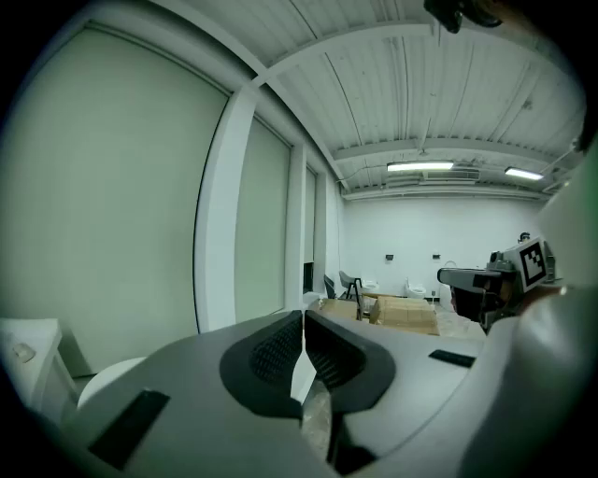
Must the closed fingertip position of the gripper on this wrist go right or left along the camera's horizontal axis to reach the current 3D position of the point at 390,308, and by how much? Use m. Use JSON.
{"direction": "right", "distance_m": 0.835}

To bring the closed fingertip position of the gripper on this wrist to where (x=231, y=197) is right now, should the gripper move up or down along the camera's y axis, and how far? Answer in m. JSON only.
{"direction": "up", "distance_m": 0.363}

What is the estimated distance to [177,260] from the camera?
0.733 meters

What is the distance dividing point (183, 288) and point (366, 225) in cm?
369.8

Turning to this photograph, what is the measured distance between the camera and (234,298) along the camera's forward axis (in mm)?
1121

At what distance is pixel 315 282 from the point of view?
247.2 cm

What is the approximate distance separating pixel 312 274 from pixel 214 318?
6.206 feet

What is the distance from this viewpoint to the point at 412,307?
109.3 cm

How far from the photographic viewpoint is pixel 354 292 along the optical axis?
242.4 centimetres

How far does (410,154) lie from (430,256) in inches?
92.21

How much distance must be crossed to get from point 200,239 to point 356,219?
348.9 centimetres

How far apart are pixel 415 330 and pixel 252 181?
2027 millimetres

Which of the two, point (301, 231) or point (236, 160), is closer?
point (236, 160)

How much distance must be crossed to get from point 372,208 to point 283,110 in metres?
2.986

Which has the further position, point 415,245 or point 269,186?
point 415,245

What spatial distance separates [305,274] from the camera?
248.7cm

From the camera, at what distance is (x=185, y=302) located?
29.84 inches

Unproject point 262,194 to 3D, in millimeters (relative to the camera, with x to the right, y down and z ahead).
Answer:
(-409, -484, 1406)

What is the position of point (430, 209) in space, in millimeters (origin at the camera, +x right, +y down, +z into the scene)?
(3167, -769, 2711)

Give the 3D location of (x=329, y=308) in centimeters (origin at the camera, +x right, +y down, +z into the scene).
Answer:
(31.0, 75.0, 145.4)

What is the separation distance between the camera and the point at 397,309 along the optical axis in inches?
43.28

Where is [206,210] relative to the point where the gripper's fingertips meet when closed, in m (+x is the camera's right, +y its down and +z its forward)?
(-0.608, -0.247, 0.682)

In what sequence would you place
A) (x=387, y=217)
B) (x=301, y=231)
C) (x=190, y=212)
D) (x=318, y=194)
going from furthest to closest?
1. (x=387, y=217)
2. (x=318, y=194)
3. (x=301, y=231)
4. (x=190, y=212)

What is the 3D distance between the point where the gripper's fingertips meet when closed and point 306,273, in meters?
2.441

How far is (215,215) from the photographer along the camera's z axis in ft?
2.690

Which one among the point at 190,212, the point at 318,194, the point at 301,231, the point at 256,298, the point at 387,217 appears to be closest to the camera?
the point at 190,212

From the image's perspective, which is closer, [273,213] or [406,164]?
[273,213]
